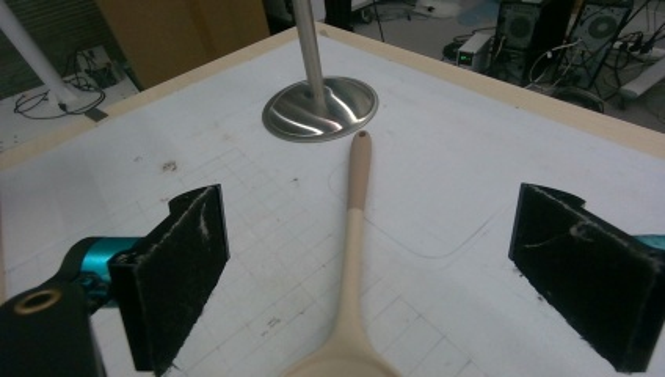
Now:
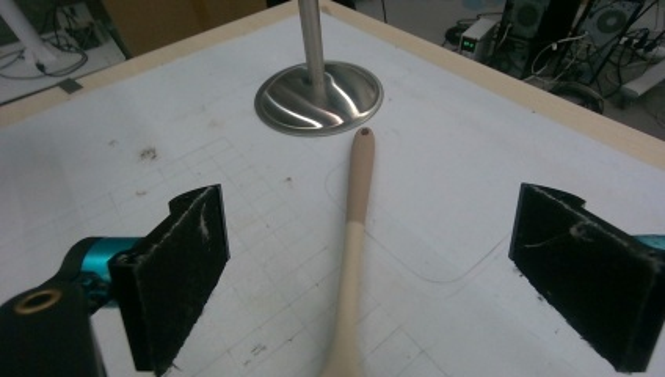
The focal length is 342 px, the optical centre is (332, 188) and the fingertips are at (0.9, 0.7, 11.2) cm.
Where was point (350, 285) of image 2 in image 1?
[352, 264]
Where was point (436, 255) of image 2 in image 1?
[431, 235]
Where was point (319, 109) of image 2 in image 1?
[319, 118]
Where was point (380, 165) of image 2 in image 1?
[377, 162]
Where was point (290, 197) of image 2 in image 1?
[297, 194]
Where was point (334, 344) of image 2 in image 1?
[341, 313]
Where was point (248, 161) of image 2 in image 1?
[259, 166]
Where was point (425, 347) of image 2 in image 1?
[422, 312]
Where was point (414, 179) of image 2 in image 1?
[409, 172]
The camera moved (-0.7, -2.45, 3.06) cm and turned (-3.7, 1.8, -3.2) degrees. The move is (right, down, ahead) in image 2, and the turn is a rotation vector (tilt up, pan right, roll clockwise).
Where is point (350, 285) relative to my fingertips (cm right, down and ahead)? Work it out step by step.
Match in image 1: (352, 264)
Lens distortion: small
Without the rotation = (352, 264) rotated by (3.7, -1.8, 3.2) degrees = (337, 242)
Disparity in y = 242 − 285 = -43 px
Pixels from centre = 242 − 188 = 54 px
Depth = (focal length × move down − pixels from centre × move ahead) ÷ disparity = (342 × (-2.45) − 54 × 3.06) ÷ (-43) = (-837.9 − 165.24) ÷ (-43) = -1003.14 ÷ (-43) = 23.3 cm
Right of the camera = (x − centre x) × depth ÷ focal length = (350 − 332) × 23.3 ÷ 342 = 1.2 cm
Down from the camera = (y − centre y) × depth ÷ focal length = (285 − 188) × 23.3 ÷ 342 = 6.6 cm
Offset = (right, down, depth) − fingertips = (1.2, 6.6, 23.3) − (0.9, 0.7, 11.2) = (0.3, 5.9, 12.1) cm
Would closing now pinch that exact spot? no
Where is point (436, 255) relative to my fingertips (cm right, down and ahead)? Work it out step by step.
Match in image 1: (431, 235)
Lens distortion: small
Without the rotation = (431, 235) rotated by (3.7, -1.8, 3.2) degrees = (417, 217)
Disparity in y = 217 − 255 = -38 px
Pixels from centre = 217 − 188 = 29 px
Depth = (focal length × move down − pixels from centre × move ahead) ÷ disparity = (342 × (-2.45) − 29 × 3.06) ÷ (-38) = (-837.9 − 88.74) ÷ (-38) = -926.64 ÷ (-38) = 24.4 cm
Right of the camera = (x − centre x) × depth ÷ focal length = (436 − 332) × 24.4 ÷ 342 = 7.4 cm
Down from the camera = (y − centre y) × depth ÷ focal length = (255 − 188) × 24.4 ÷ 342 = 4.8 cm
Offset = (right, down, depth) − fingertips = (7.4, 4.8, 24.4) − (0.9, 0.7, 11.2) = (6.5, 4.1, 13.2) cm
Would closing now pinch that exact spot? no
